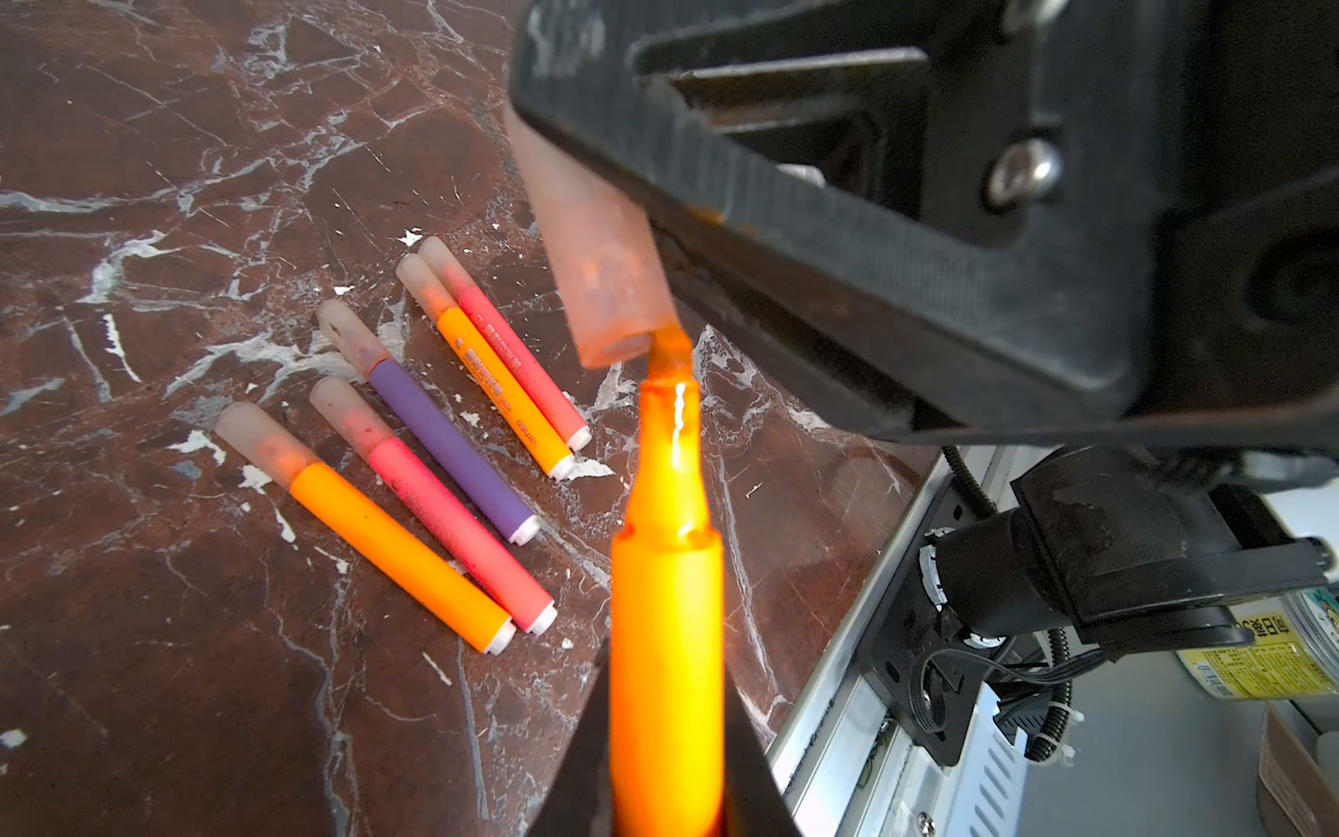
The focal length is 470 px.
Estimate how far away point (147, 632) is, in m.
0.15
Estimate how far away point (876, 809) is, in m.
0.23
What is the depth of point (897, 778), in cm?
23.9
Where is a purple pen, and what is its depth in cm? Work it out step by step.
Pixel: (351, 335)
Edge pixels: (322, 304), (530, 538)
Apparent size = √((530 - 322)² + (538 - 304)²) = 313 px
Actual size ≈ 13.5 cm
Depth = focal length × actual size / apparent size = 470 × 13.5 / 313 = 20.3 cm
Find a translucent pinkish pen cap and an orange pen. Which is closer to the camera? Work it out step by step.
Translucent pinkish pen cap: at (244, 425), depth ≈ 17.7 cm
Orange pen: at (667, 643), depth ≈ 5.6 cm
Depths: 5.6 < 17.7
Closer to the camera: orange pen
